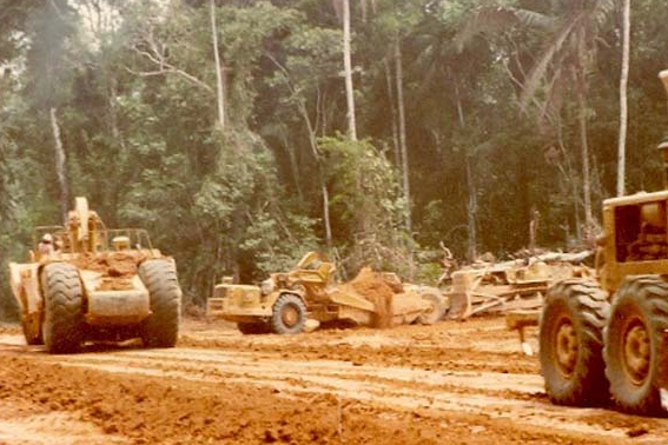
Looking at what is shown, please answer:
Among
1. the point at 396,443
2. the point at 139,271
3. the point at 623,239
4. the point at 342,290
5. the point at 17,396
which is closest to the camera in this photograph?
the point at 396,443

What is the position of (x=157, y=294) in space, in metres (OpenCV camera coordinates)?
(-2.81, 1.15, 19.26)

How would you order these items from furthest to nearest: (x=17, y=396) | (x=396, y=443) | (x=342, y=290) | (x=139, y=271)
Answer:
1. (x=342, y=290)
2. (x=139, y=271)
3. (x=17, y=396)
4. (x=396, y=443)

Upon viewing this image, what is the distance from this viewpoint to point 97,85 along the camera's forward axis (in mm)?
41136

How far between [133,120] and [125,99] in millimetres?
741

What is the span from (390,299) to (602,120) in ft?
41.3

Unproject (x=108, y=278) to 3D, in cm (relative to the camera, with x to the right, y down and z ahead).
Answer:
(-358, 89, 1925)

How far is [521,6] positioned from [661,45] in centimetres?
454

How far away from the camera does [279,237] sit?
118 ft

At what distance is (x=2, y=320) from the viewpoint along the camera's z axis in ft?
132

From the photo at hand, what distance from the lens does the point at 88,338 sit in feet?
66.1

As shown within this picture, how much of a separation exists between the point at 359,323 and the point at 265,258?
11.7 m

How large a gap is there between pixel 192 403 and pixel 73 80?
101 ft

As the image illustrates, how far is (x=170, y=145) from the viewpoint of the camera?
38.4 m

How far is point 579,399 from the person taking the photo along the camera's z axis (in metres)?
10.5

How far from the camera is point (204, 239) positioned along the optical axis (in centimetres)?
3613

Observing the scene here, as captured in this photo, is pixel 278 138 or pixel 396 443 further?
pixel 278 138

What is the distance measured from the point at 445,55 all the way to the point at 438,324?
16986 millimetres

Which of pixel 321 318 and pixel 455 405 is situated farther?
pixel 321 318

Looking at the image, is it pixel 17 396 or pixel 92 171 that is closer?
pixel 17 396

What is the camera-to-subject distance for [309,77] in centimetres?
3966

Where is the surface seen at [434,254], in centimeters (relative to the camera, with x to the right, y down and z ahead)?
(294, 96, 3609)

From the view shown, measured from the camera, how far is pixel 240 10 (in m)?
39.1
